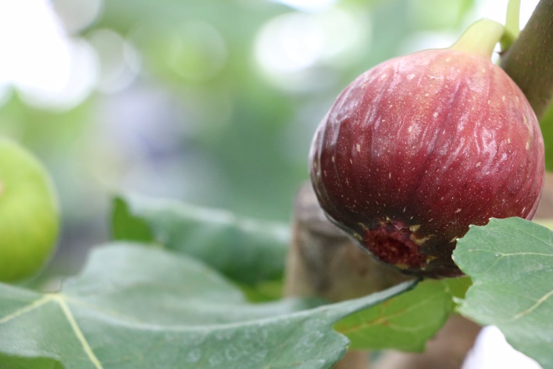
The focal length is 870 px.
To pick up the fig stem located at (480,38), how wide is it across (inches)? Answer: 0.3
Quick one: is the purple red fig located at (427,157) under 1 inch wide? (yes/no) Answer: No.
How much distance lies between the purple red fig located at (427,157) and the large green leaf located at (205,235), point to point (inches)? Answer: 5.7
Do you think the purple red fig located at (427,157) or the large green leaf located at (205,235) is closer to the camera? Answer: purple red fig
